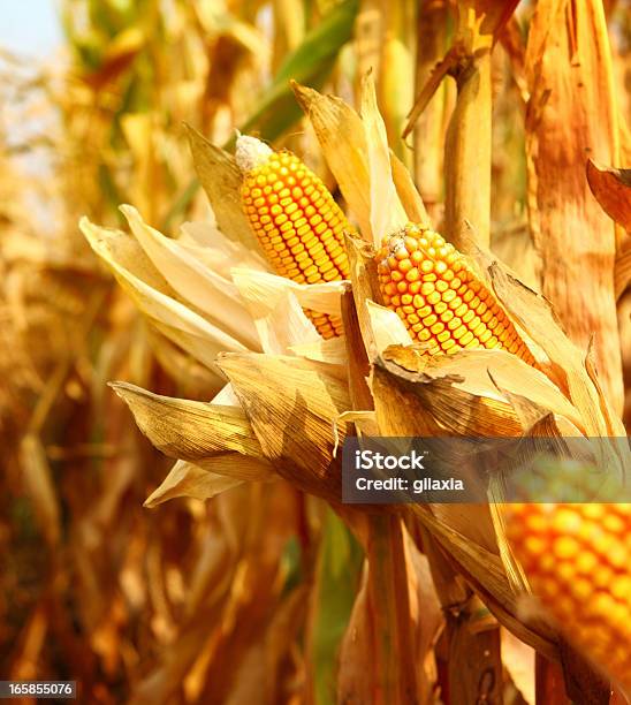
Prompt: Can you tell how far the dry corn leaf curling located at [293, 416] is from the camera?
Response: 27.0 in or so.

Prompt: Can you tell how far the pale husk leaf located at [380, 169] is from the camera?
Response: 28.5 in or so.

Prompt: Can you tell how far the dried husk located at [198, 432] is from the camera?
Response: 26.9 in or so.

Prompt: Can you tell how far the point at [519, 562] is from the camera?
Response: 24.6 in or so.

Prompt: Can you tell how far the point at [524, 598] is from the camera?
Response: 24.9 in or so.

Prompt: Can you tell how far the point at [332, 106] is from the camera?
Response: 29.7 in or so.

